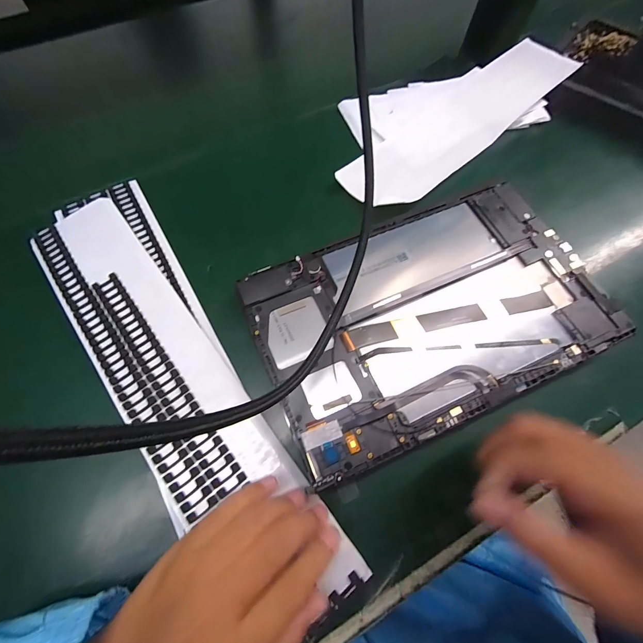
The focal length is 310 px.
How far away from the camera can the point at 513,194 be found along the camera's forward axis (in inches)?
9.92

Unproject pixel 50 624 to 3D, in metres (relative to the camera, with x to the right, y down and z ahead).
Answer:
(-0.121, 0.136, 0.134)

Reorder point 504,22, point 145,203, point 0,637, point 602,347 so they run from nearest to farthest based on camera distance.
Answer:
point 0,637 < point 602,347 < point 145,203 < point 504,22

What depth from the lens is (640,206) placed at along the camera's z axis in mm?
332

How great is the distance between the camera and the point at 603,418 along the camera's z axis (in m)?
0.21

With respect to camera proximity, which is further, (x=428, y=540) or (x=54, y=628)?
(x=428, y=540)

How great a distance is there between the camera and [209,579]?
13.0 centimetres

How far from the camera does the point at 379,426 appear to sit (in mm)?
185

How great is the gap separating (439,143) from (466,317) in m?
0.20

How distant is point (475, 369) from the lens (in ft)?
0.66

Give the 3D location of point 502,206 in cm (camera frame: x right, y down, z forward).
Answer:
(14.4, -9.1, 25.0)

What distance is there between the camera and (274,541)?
0.14m

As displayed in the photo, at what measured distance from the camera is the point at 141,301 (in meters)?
0.23

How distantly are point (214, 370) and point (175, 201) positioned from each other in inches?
6.89

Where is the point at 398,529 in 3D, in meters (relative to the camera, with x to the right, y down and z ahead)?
(0.048, 0.131, 0.189)

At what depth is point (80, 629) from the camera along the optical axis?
13.2 cm

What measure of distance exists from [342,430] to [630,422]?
0.659 feet

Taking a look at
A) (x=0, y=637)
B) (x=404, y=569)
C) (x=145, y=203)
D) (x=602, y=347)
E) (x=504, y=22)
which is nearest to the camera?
(x=0, y=637)

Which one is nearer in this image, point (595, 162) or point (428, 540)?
point (428, 540)

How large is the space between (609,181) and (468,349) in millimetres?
299

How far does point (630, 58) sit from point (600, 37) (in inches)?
1.68

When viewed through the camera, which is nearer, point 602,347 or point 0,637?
point 0,637

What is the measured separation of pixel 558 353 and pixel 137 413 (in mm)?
282
